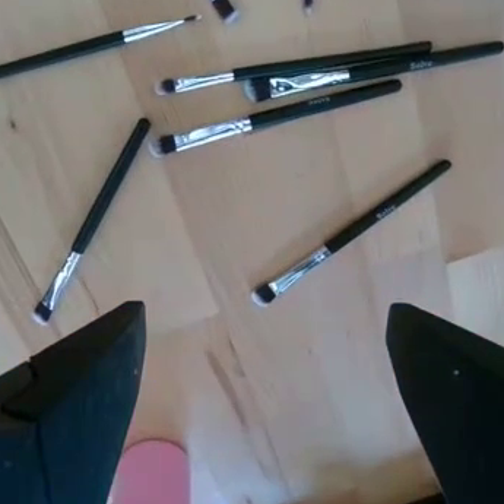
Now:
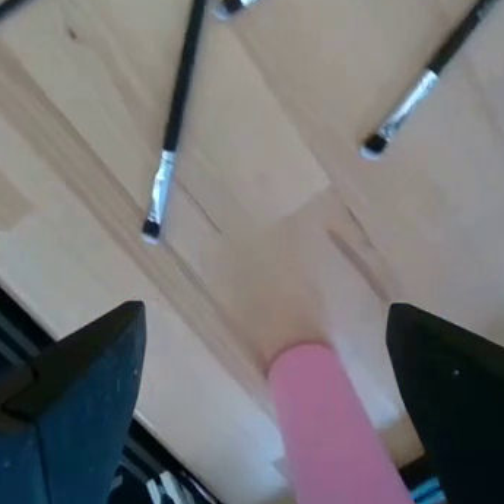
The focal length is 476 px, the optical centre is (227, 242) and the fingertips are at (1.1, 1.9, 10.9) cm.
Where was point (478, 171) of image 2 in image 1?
[348, 338]
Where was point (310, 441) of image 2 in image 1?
out of view
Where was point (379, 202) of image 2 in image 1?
[257, 340]
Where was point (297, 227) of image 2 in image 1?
[180, 340]
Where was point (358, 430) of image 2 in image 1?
out of view
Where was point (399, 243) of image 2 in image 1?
[267, 377]
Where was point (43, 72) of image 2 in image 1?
out of view
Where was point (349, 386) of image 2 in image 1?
[187, 488]
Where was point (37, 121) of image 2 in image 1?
out of view
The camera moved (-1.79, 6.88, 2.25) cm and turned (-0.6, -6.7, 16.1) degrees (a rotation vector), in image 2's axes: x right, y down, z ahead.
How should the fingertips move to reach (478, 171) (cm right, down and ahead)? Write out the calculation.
Match in image 1: (348, 338)
Lens distortion: small
Corrected for the turn = (348, 338) rotated by (0.6, 6.7, -16.1) degrees = (431, 290)
Shift in y = 290 - 171 = 119 px
Pixels from centre = 290 - 242 = 48 px
Depth = (focal length * move down - pixels from centre * move ahead) / shift = (476 * 6.88 - 48 * 2.25) / 119 = (3274.88 - 108) / 119 = 3166.88 / 119 = 26.6 cm
Right of the camera = (x - centre x) * depth / focal length = (478 - 227) * 26.6 / 476 = 14.0 cm
Down from the camera = (y - centre y) * depth / focal length = (171 - 242) * 26.6 / 476 = -4.0 cm
From the fingertips = (right, down, depth) - fingertips = (14.0, -4.0, 26.6) - (1.1, 1.9, 10.9) = (12.9, -5.9, 15.7) cm
Is that point where the fingertips would close? no
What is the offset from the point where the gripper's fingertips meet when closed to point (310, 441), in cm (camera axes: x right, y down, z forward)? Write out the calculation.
Match in image 1: out of view, so can't triangulate
Depth by eye ~ 23.0 cm
Right of the camera = (x - centre x) * depth / focal length = (310 - 227) * 23.0 / 476 = 4.0 cm
Down from the camera = (y - centre y) * depth / focal length = (441 - 242) * 23.0 / 476 = 9.6 cm
From the fingertips = (right, down, depth) - fingertips = (4.0, 9.6, 23.0) - (1.1, 1.9, 10.9) = (2.9, 7.7, 12.1) cm
Is that point where the fingertips would close? no
